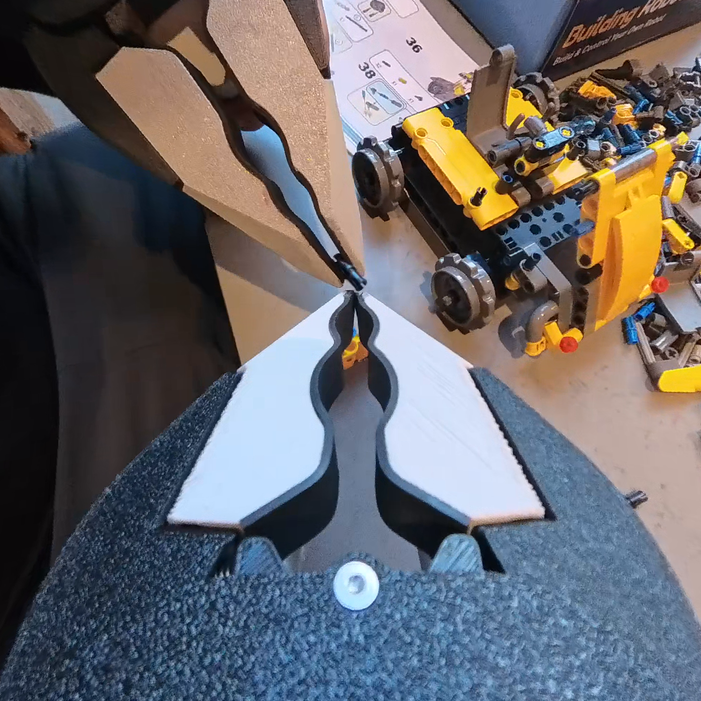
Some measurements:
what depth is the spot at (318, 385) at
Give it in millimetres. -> 93 millimetres from the camera.
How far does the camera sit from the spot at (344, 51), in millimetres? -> 257 millimetres or so.
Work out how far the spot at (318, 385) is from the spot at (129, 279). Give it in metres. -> Just about 0.257 metres.
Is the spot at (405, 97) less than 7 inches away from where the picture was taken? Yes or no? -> No.
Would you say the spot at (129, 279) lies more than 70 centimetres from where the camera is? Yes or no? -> No.
